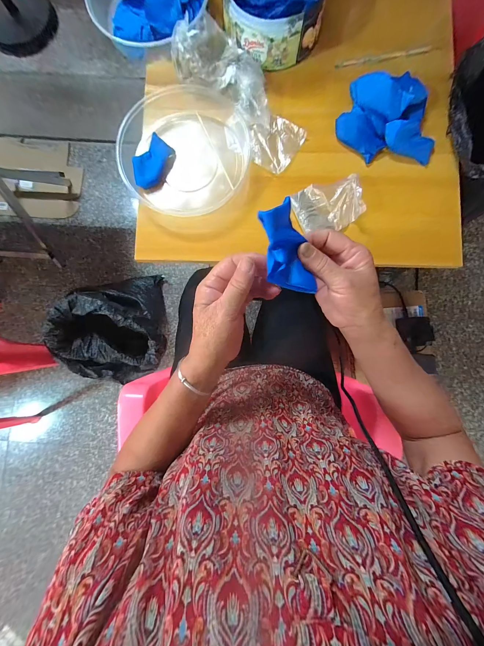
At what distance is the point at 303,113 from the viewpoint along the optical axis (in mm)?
463

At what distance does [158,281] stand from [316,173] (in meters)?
0.69

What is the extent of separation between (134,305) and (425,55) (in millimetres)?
929

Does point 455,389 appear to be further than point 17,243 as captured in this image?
No

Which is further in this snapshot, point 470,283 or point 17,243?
point 17,243

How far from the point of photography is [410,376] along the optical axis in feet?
0.92

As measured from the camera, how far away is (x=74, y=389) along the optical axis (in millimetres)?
951

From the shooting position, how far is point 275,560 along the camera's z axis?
0.534ft

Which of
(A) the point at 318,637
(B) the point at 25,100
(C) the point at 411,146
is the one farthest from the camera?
(B) the point at 25,100

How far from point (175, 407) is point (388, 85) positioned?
0.62 metres

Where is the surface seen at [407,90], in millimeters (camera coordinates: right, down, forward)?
(283, -398, 401)

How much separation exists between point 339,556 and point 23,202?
4.376 feet

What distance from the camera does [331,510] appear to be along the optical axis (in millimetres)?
198

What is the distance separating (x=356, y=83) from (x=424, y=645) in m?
0.69

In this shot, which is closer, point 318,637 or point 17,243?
point 318,637

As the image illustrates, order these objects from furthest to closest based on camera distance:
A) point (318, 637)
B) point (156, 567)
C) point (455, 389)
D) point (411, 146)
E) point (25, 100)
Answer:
point (25, 100), point (455, 389), point (411, 146), point (156, 567), point (318, 637)

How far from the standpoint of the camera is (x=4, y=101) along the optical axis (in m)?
0.98

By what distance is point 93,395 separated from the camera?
3.091 feet

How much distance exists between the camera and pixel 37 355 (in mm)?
733

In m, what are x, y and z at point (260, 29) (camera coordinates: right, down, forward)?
(0.033, -0.504, 0.404)

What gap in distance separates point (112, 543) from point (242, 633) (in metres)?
0.12

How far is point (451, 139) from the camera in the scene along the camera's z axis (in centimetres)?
43.9

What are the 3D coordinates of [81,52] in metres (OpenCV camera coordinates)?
(-0.705, -1.188, 1.030)
